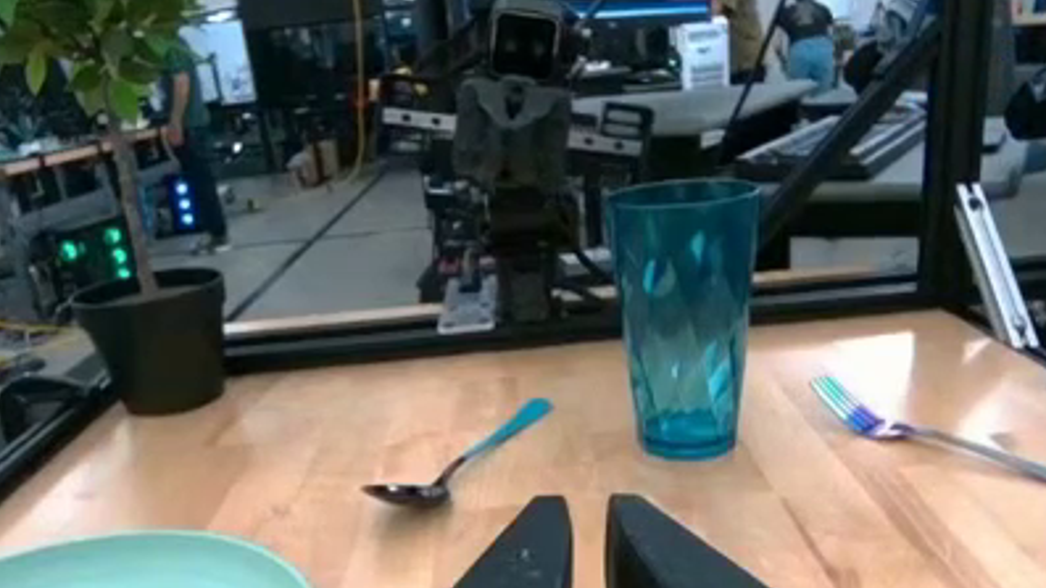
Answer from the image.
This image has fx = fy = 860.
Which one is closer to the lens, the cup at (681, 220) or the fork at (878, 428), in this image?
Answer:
cup
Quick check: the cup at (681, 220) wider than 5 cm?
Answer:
Yes.
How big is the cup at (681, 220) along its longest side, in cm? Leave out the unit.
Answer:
16.8
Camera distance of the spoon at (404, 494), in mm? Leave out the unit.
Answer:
484
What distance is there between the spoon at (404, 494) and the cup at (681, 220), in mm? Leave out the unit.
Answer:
215
